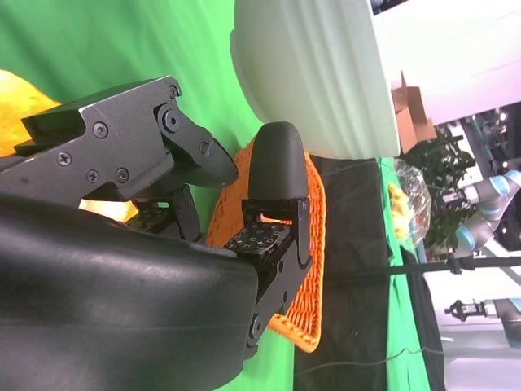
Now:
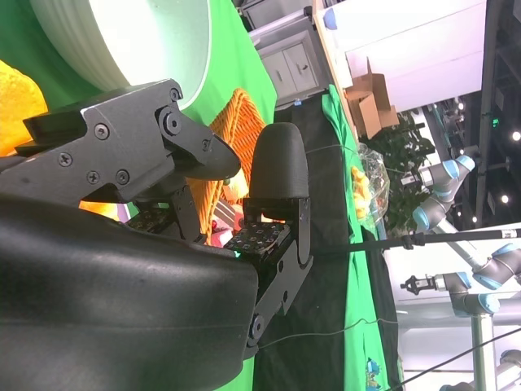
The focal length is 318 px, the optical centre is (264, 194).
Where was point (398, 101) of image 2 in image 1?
[434, 113]
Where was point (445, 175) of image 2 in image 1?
[493, 192]
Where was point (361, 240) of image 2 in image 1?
[401, 262]
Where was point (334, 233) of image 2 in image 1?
[373, 254]
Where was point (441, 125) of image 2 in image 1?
[481, 137]
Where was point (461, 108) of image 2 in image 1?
[502, 119]
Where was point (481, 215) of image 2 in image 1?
out of view
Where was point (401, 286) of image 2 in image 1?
[445, 311]
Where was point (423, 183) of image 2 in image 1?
[467, 200]
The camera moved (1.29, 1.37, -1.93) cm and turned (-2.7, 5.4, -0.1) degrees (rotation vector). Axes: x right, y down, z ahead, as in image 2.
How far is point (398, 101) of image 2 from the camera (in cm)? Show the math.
Match in image 1: (434, 113)
Lens distortion: small
Without the rotation = (434, 113) rotated by (2.7, -5.4, 0.1) degrees = (399, 101)
Shift in x = 399 - 398 = 1 px, too small to triangulate
Estimated depth ~ 280.6 cm
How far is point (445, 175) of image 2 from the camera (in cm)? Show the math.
Match in image 1: (493, 192)
Lens distortion: small
Without the rotation = (493, 192) rotated by (2.7, -5.4, 0.1) degrees = (451, 178)
Shift in x = 451 - 445 = 6 px, too small to triangulate
Estimated depth ~ 122.7 cm
